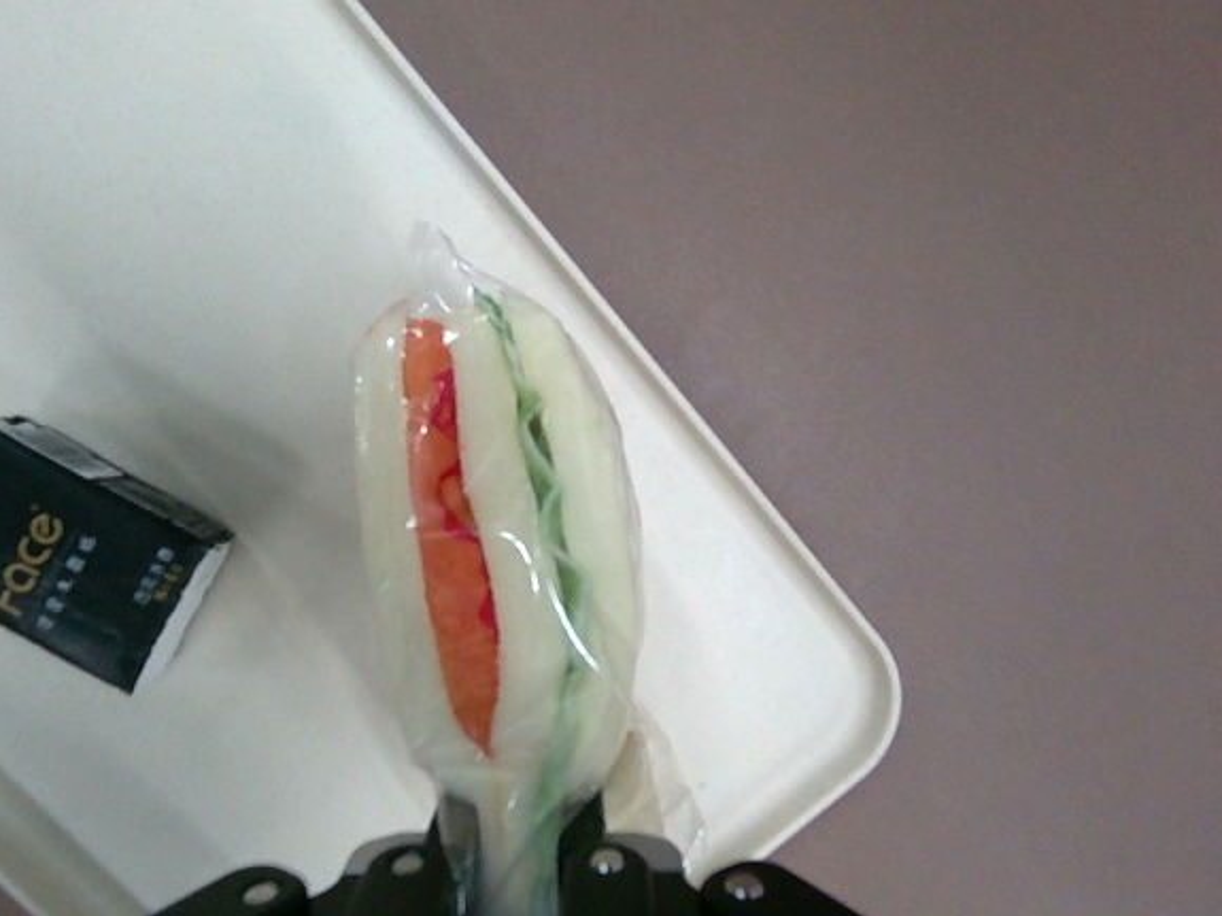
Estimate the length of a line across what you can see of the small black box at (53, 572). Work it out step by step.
Actual span ≈ 5.5 cm
Edge pixels: (21, 634), (111, 463)
Span in pixels = √((111 - 21)² + (634 - 463)²) = 193 px
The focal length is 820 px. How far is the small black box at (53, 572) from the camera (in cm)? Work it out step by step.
Depth = focal length × actual span / span in pixels = 820 × 5.5 / 193 = 23.4 cm
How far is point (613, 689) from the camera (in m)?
0.131
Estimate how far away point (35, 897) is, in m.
0.271
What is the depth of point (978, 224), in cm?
26.7
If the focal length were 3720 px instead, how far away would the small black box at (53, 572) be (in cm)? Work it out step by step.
Depth = focal length × actual span / span in pixels = 3720 × 5.5 / 193 = 106.0 cm
